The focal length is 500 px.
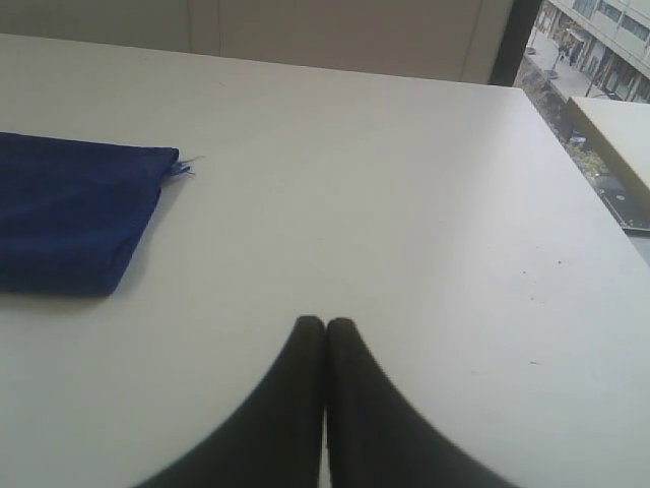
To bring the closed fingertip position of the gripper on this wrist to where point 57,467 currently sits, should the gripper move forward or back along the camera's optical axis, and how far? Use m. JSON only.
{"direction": "forward", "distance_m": 0.121}

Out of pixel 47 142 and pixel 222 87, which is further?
pixel 222 87

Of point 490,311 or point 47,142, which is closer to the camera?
point 490,311

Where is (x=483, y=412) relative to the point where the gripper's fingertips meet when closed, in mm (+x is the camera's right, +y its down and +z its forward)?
(90, 75, 163)

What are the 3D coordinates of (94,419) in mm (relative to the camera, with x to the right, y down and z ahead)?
(-118, 102, 262)

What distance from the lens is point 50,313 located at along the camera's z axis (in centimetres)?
31.4

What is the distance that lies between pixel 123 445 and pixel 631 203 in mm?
527

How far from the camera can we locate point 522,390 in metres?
0.296

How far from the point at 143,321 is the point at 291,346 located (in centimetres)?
24.2

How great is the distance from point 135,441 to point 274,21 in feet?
2.569

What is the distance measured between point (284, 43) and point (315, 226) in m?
0.601

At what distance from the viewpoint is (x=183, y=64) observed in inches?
25.99

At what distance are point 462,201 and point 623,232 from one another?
136 mm

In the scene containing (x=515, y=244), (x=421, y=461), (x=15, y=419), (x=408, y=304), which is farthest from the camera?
(x=515, y=244)

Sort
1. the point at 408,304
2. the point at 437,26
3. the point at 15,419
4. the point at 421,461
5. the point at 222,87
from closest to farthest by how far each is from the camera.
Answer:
the point at 421,461 → the point at 15,419 → the point at 408,304 → the point at 222,87 → the point at 437,26

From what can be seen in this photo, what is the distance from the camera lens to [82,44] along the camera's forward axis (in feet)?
2.263

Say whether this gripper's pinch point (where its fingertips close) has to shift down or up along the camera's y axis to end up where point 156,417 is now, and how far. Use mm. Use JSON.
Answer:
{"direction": "down", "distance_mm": 71}

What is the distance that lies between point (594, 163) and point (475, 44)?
39.8 cm

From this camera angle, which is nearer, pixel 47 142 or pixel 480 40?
pixel 47 142

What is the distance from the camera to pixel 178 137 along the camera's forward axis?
19.81 inches

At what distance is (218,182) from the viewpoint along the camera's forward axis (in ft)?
1.465

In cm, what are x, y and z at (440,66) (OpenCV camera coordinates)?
(21.8, -29.1, 94.4)

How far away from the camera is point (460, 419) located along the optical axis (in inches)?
10.94

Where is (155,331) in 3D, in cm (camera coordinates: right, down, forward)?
(-10.3, 6.8, 31.0)

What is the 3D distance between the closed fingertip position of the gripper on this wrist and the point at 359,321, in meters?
0.212

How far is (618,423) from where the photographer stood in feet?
0.930

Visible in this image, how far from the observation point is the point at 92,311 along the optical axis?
12.52 inches
